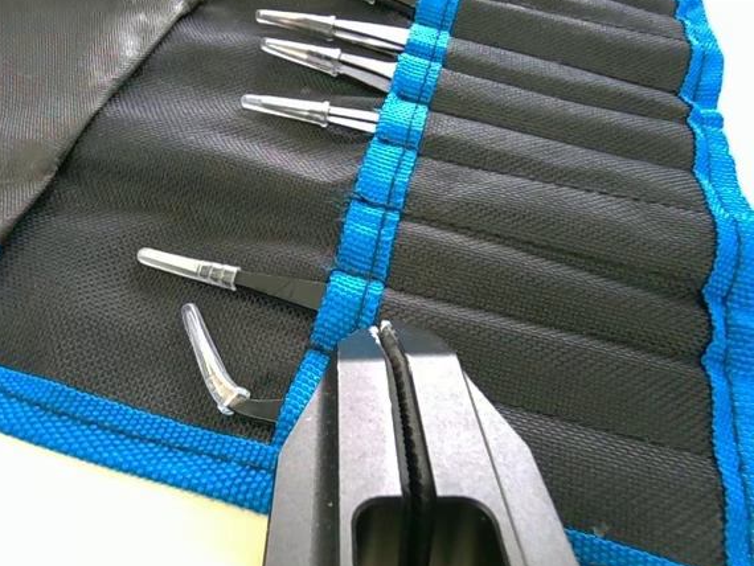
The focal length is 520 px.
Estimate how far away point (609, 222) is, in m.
0.12
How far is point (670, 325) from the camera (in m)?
0.12
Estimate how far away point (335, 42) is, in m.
0.16
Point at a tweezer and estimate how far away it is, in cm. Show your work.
Position in the image: (381, 37)
Edge pixels: (255, 17), (406, 42)
Size in pixels = √((406 - 255)² + (42 - 17)²) = 153 px
Physical size ≈ 4.8 cm
Distance = focal length × physical size / size in pixels = 520 × 4.8 / 153 = 16.3 cm
